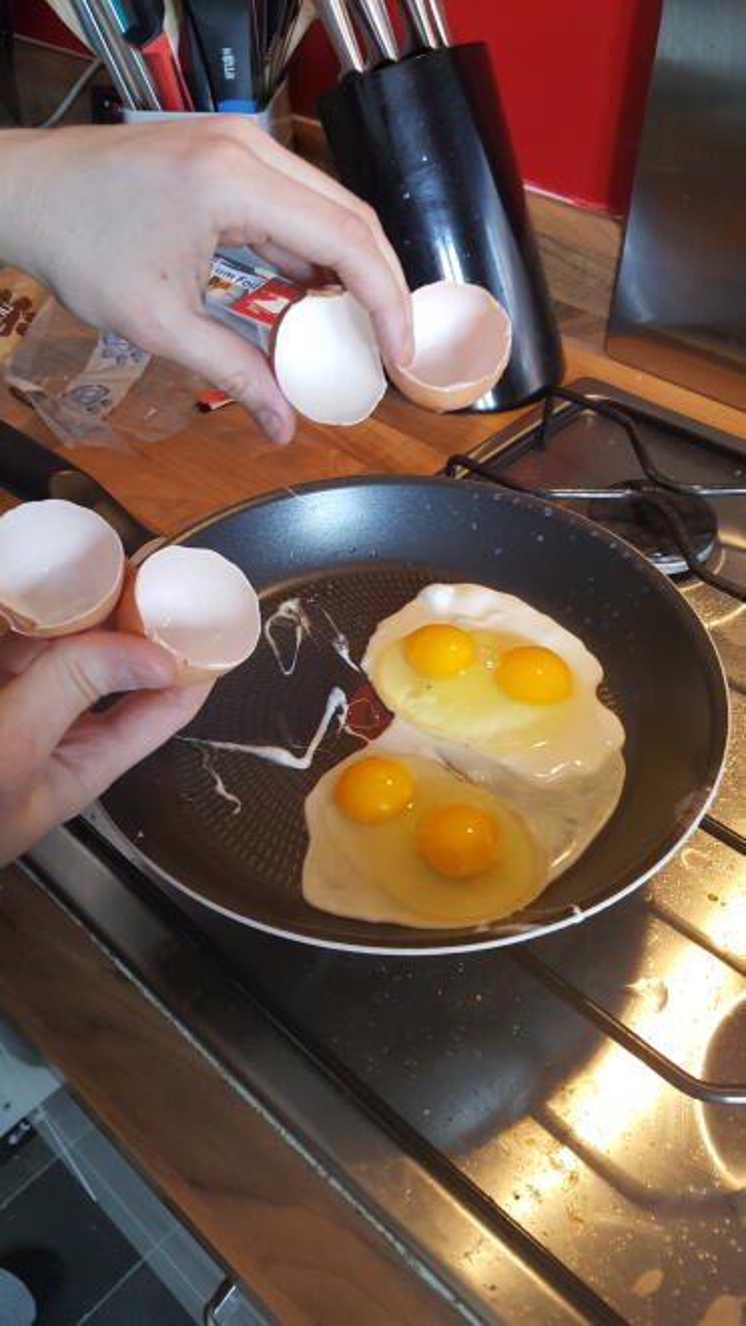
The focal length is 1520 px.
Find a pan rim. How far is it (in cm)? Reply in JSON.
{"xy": [478, 937], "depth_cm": 54.1}
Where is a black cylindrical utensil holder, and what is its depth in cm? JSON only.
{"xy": [448, 195], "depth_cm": 77.9}
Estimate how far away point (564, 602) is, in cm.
70.6
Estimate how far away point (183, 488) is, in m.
0.809
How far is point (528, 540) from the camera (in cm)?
72.1
